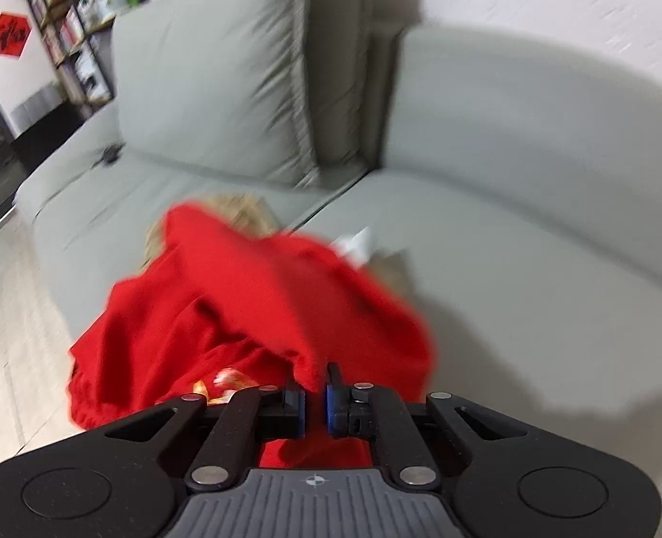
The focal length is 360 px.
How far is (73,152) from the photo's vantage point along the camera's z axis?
100.7 cm

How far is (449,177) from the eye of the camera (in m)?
0.569

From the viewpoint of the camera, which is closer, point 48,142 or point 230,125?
point 230,125

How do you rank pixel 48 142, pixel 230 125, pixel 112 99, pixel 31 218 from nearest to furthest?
pixel 230 125 → pixel 31 218 → pixel 112 99 → pixel 48 142

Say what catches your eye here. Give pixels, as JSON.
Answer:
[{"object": "textured white wall", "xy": [527, 4]}]

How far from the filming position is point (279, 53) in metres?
0.463

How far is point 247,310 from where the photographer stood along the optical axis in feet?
0.567

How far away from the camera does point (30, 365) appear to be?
0.955 meters

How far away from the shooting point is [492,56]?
449 mm

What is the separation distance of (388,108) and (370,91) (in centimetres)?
4.7

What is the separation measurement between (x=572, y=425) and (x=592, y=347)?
99 millimetres

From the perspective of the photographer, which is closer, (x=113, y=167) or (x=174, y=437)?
(x=174, y=437)

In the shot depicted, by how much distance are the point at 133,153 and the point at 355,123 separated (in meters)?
0.735

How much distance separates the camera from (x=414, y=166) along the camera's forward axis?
2.014ft

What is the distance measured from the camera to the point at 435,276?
417 mm

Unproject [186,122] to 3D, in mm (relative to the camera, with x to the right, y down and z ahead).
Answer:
(-291, -301, 638)

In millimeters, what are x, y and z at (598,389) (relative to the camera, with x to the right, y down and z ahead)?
(270, 117, 267)

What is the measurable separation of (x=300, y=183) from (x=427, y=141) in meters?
0.235
